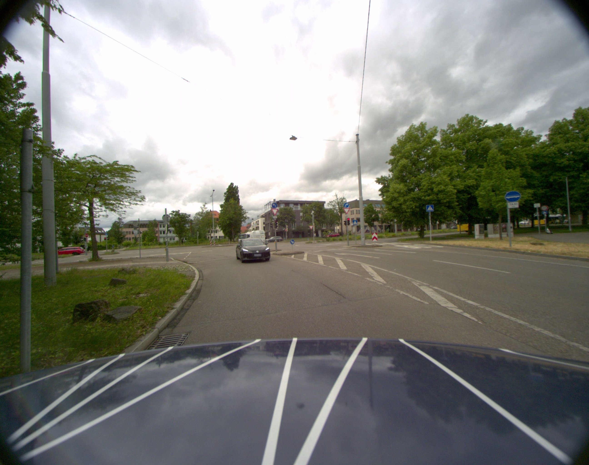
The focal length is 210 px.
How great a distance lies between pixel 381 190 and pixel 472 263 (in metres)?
19.6

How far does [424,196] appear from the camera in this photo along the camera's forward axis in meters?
22.4

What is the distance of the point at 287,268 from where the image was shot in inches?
411

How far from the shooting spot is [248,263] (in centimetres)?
1331

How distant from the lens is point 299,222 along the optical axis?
7643 centimetres

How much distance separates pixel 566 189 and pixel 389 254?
29.1 metres

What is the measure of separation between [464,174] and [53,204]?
33.2 meters

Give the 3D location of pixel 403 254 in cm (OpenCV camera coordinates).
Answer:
(677, 122, 1298)

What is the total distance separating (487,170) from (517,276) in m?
15.7

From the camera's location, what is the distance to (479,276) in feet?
21.5

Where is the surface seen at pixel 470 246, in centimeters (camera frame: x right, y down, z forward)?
(1157, 75, 1367)

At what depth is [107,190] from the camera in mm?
17081

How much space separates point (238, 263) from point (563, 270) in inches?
574

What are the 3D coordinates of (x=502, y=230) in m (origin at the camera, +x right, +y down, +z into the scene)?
(20.93, -0.40, 20.88)

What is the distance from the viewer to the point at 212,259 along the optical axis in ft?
59.1

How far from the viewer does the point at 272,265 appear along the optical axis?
1173 centimetres

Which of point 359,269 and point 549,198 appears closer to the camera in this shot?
point 359,269

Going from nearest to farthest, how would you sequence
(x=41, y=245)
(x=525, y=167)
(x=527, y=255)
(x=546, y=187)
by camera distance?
(x=41, y=245) → (x=527, y=255) → (x=525, y=167) → (x=546, y=187)

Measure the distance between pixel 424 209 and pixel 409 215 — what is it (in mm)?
1799

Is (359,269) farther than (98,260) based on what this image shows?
No

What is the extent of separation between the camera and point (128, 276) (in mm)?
8723

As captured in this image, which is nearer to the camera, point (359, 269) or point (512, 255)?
point (359, 269)

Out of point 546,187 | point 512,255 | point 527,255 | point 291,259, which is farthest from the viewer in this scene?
point 546,187
